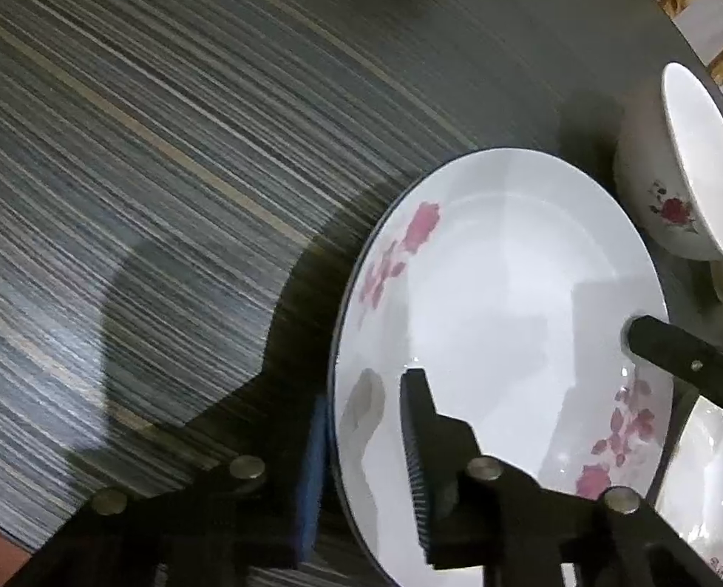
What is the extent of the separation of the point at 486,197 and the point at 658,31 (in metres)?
0.367

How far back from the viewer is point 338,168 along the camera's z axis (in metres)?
0.150

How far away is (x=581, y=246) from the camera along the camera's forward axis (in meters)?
0.170

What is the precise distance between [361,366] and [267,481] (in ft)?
0.182

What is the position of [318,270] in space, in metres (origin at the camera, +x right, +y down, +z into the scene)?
(-0.013, -0.007, 0.143)

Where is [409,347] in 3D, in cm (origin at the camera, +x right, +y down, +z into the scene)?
(1.5, 1.7, 14.4)

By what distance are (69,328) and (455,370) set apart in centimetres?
12.3

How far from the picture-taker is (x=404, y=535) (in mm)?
120

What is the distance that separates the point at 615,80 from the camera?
24.6 centimetres

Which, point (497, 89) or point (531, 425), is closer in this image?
point (531, 425)

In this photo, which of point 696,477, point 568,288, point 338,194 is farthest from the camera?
point 696,477

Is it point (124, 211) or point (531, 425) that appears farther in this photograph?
point (531, 425)

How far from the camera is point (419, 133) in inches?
6.56

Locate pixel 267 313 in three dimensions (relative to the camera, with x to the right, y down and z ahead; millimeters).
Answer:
(-28, 6, 134)

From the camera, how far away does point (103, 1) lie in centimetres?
11.8

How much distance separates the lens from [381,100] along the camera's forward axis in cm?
16.1

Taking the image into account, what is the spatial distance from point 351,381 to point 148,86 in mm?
112

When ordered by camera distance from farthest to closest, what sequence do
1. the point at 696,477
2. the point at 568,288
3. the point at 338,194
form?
the point at 696,477 → the point at 568,288 → the point at 338,194

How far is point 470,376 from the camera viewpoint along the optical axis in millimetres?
155

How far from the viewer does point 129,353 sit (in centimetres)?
11.5

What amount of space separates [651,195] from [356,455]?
0.176 metres

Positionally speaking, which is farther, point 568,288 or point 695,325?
point 695,325

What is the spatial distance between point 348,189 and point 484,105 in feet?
0.275
